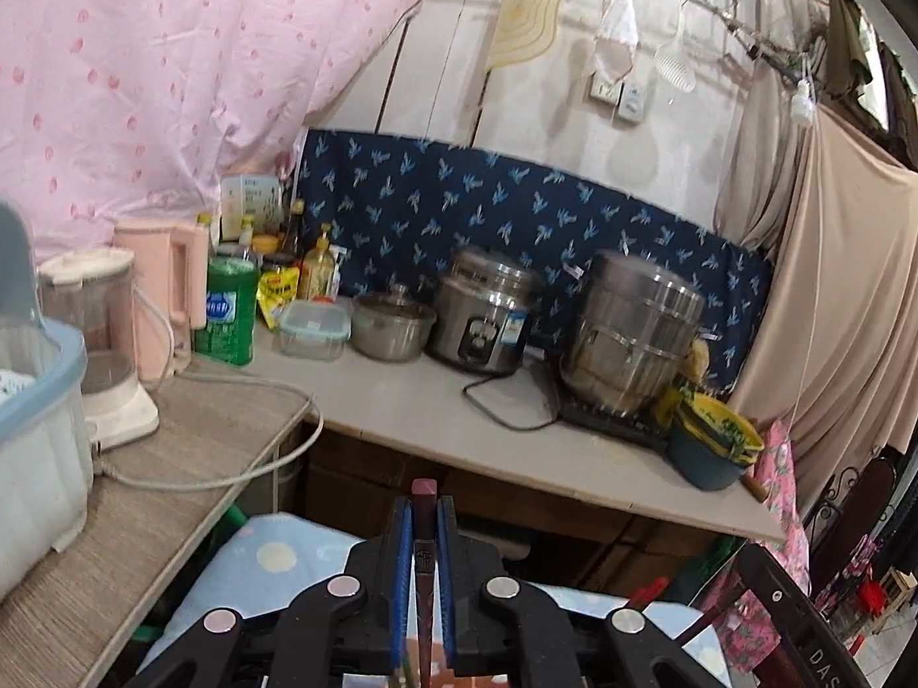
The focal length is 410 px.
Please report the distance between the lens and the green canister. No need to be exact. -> ~0.64 m
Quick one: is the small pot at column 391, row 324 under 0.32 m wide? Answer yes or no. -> yes
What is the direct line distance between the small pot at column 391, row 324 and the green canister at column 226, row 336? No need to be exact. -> ~0.33 m
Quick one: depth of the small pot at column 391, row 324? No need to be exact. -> ~0.82 m
